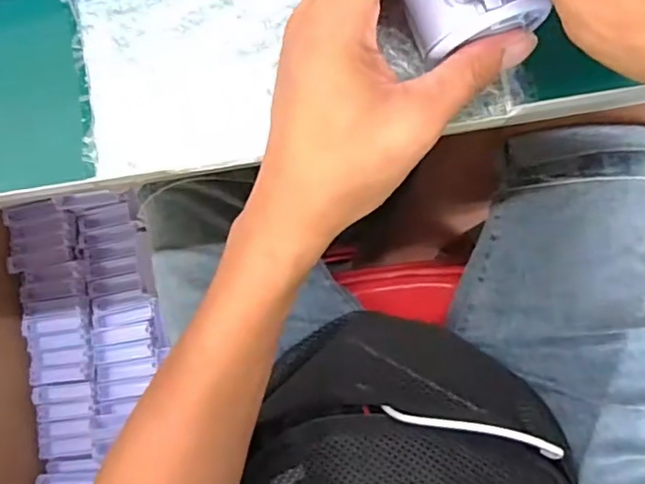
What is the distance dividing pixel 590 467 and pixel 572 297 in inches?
4.61

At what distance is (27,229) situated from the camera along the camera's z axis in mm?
972

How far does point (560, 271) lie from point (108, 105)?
1.141 feet

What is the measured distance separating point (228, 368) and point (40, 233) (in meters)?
0.850

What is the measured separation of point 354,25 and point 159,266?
0.394 m

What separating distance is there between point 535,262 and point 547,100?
8.28 inches

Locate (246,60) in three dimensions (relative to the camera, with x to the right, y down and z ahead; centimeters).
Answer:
(-4.0, -9.6, 29.7)

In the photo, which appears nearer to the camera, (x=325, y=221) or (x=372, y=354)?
(x=325, y=221)

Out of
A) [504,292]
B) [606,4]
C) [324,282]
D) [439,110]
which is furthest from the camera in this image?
[324,282]

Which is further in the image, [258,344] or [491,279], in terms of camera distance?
[491,279]

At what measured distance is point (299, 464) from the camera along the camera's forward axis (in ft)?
1.303

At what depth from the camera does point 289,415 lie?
41.2 cm

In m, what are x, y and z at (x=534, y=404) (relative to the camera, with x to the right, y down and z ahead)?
(0.152, 0.116, 0.445)

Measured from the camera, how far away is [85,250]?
980 millimetres

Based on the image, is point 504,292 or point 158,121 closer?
point 158,121

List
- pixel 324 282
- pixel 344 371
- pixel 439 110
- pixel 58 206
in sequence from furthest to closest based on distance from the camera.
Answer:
1. pixel 58 206
2. pixel 324 282
3. pixel 344 371
4. pixel 439 110

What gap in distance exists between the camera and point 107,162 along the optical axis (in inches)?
11.83

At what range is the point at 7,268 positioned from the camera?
942 mm

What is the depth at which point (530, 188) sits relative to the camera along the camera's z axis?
0.477 m

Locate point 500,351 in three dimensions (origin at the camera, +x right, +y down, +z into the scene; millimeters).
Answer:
(138, 84, 477)

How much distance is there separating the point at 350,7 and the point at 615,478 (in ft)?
1.307

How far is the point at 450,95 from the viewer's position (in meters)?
0.241

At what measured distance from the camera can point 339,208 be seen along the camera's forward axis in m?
0.243
